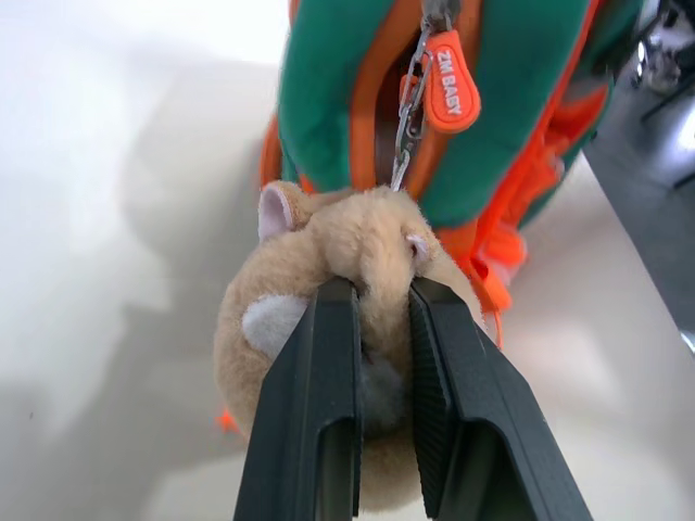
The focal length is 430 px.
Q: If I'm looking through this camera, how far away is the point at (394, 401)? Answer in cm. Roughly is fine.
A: 8
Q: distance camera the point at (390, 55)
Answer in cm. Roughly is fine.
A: 13
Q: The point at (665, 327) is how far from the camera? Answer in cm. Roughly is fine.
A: 27
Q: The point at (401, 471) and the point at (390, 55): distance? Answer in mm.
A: 113
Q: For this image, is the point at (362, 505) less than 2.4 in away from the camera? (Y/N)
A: N
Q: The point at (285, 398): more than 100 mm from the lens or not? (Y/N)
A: N
